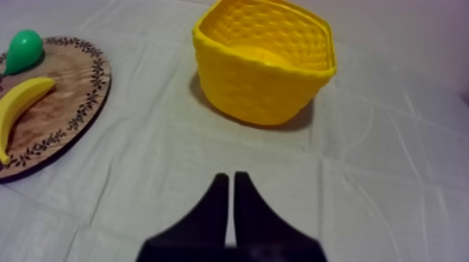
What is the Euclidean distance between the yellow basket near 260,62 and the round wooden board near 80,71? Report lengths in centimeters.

28.0

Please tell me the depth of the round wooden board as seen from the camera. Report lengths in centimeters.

35.7

